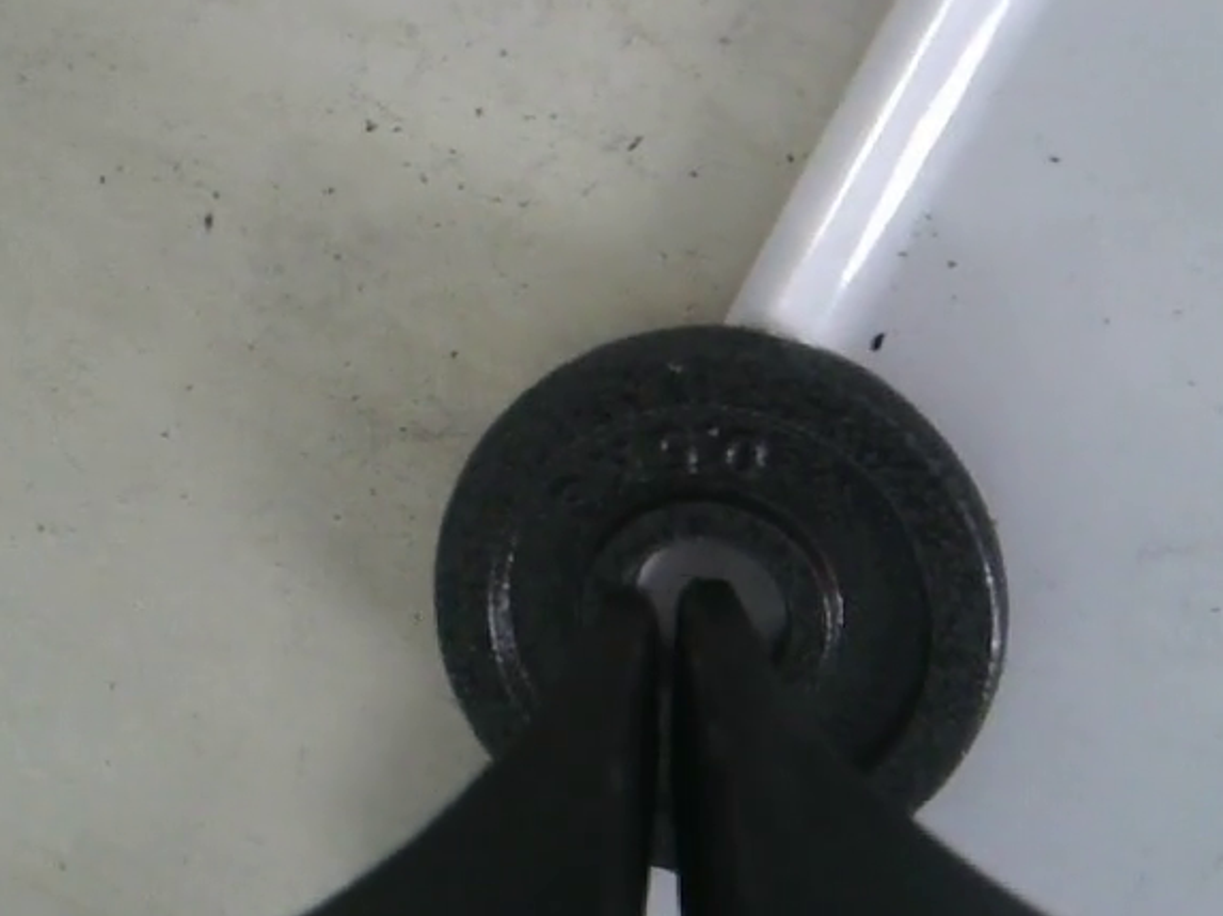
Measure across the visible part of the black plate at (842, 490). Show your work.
Physical size: about 9.0 cm
Edges: (444, 516), (1006, 592)
Size in the image = sqrt((1006 - 444)^2 + (592 - 516)^2) = 567 px
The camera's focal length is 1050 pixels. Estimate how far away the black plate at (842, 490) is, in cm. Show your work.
Distance = focal length * physical size / size in the image = 1050 * 9.0 / 567 = 16.7 cm
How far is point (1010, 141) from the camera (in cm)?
16.7
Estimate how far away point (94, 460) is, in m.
0.229
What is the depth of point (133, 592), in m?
0.230
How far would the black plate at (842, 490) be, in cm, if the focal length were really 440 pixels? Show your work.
Distance = focal length * physical size / size in the image = 440 * 9.0 / 567 = 7.0 cm
